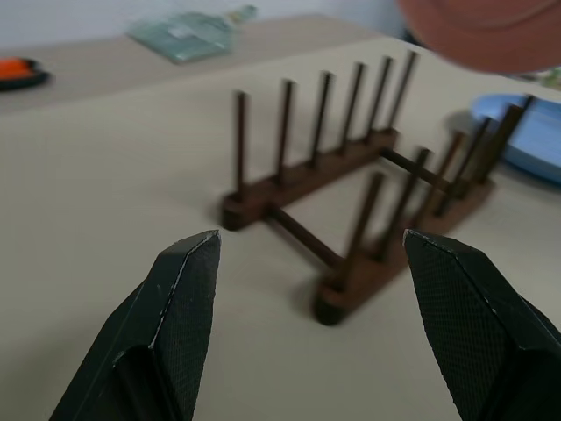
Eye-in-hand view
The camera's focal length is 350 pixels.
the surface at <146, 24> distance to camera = 21.6 inches
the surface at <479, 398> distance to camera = 2.7 inches
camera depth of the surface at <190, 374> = 2.9 inches
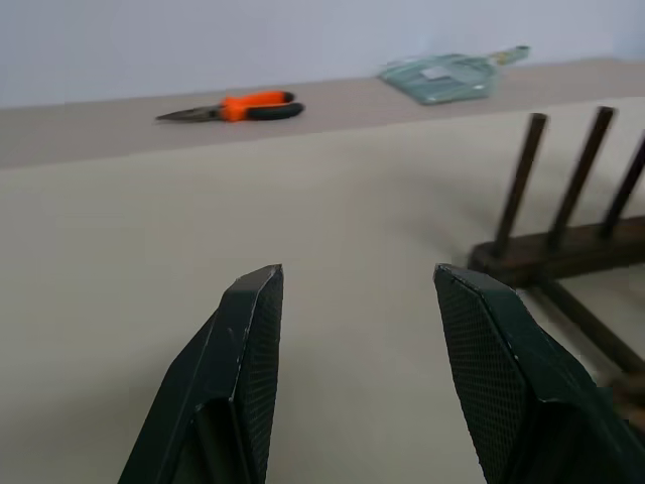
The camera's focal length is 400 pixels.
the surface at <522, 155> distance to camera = 7.5 inches
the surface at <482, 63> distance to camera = 21.4 inches
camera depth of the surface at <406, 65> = 23.0 inches
